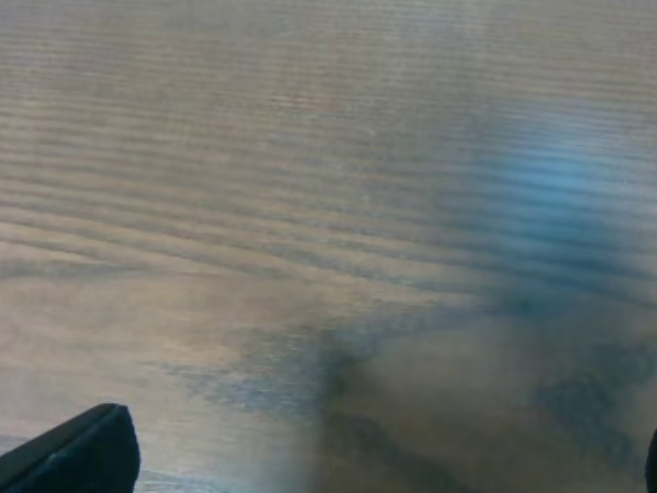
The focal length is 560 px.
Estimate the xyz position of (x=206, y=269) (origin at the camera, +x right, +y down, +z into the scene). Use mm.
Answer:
(-44, 8, 212)

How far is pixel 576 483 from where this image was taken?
164 mm

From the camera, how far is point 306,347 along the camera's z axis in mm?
194

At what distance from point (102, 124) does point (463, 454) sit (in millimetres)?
195

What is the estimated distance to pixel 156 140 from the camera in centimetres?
24.0

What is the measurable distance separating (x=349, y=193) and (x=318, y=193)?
0.040 feet

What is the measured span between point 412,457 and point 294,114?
0.466ft

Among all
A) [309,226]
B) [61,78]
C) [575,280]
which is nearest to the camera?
[575,280]

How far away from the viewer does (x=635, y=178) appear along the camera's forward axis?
0.662ft

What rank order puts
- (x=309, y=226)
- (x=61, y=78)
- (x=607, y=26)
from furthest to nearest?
(x=61, y=78)
(x=607, y=26)
(x=309, y=226)

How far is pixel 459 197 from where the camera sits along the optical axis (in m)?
0.21

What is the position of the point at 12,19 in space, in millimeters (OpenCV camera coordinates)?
(-151, -109, 283)

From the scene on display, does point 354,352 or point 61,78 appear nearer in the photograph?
point 354,352

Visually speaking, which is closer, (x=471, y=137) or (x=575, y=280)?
(x=575, y=280)

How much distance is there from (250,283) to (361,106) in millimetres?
87

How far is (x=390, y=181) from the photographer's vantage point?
8.52 inches

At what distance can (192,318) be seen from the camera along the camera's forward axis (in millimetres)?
205

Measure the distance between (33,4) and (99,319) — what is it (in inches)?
6.87

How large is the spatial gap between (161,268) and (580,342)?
15.2 centimetres

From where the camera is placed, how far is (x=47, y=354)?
20.7cm

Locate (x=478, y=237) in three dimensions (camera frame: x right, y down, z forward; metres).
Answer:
(0.055, -0.003, 0.202)

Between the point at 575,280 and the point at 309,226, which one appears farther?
the point at 309,226

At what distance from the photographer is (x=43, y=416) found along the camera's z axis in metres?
0.20
